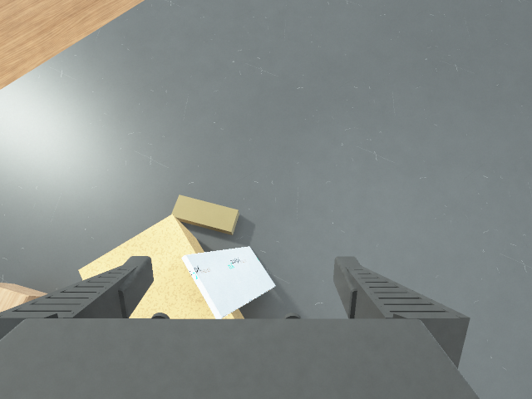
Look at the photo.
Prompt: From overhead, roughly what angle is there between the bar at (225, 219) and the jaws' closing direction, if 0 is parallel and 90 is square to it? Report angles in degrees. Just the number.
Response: 15

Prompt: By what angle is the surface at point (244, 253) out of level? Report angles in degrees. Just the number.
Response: 65

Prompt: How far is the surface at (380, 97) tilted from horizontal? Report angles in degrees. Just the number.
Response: 0

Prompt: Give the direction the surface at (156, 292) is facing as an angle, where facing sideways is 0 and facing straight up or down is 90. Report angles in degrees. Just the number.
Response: 90

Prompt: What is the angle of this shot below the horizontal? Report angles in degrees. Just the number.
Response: 69

